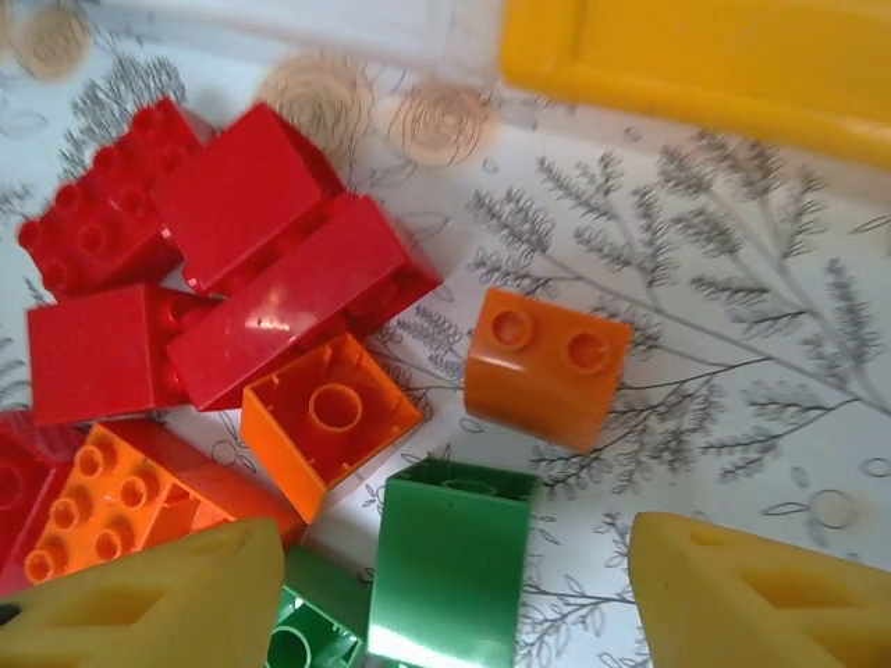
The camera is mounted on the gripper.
Tell me how to nudge the arm so it's aiming right at the orange lego @ [543, 361]. I need it in centimeters. Answer in JSON. Count right and up as positive.
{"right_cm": 1.9, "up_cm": 1.9}

Looking at this frame, how far are the fingertips from the green lego @ [455, 518], in centimeters? Answer in JSON.
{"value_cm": 2.0}

Distance from the jaw tips to the orange lego @ [543, 361] along the approach axis, in centimeters? Answer in JSON.
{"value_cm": 3.0}

